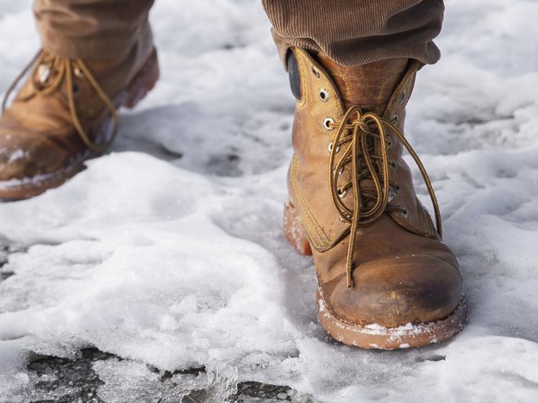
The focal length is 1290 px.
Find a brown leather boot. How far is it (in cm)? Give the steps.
Position in the image: (367, 208)
Edges: (328, 58), (401, 345)
Apparent size = √((401 - 328)² + (345 - 58)²) = 296 px
Actual size ≈ 24.0 cm
Depth = focal length · actual size / apparent size = 1290 · 24.0 / 296 = 104.6 cm
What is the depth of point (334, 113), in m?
1.059
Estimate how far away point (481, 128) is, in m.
1.341
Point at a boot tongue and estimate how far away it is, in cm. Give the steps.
Position in the image: (366, 81)
Edges: (318, 61), (399, 83)
Apparent size = √((399 - 318)² + (83 - 61)²) = 84 px
Actual size ≈ 6.8 cm
Depth = focal length · actual size / apparent size = 1290 · 6.8 / 84 = 104.4 cm
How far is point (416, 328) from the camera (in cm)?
98.2
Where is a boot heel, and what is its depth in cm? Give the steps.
Position in the image: (296, 231)
Edges: (287, 201), (304, 255)
Apparent size = √((304 - 287)² + (255 - 201)²) = 57 px
Actual size ≈ 4.9 cm
Depth = focal length · actual size / apparent size = 1290 · 4.9 / 57 = 110.9 cm
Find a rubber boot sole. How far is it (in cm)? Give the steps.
Position in the image: (77, 164)
Edges: (1, 199), (158, 75)
Apparent size = √((158 - 1)² + (199 - 75)²) = 200 px
Actual size ≈ 20.1 cm
Depth = focal length · actual size / apparent size = 1290 · 20.1 / 200 = 129.6 cm
